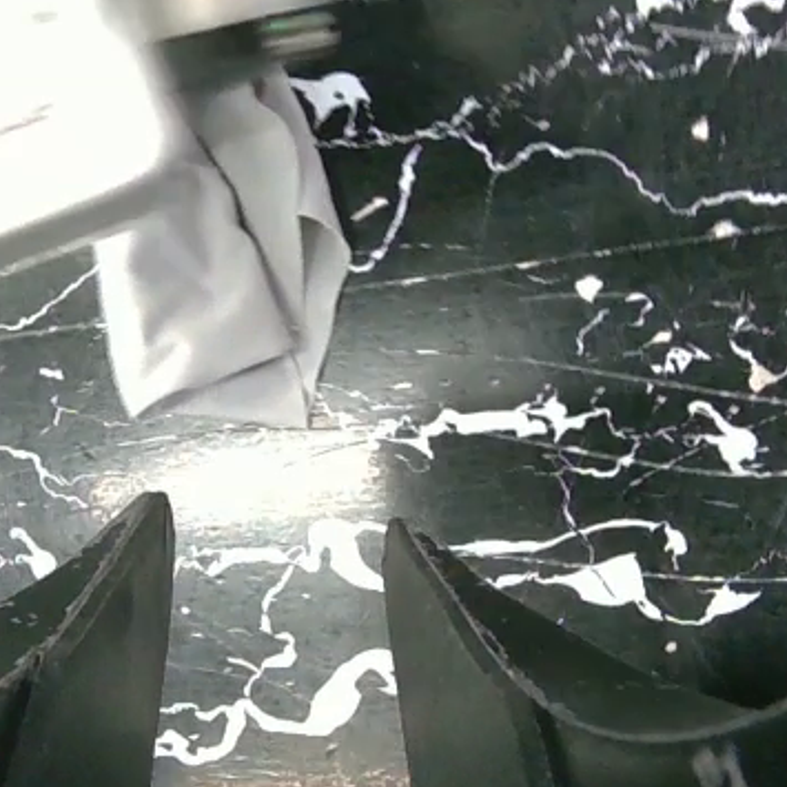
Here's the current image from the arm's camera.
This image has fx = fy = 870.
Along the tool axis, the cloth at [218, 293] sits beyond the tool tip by 3.7 inches.
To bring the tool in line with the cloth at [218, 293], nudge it left.
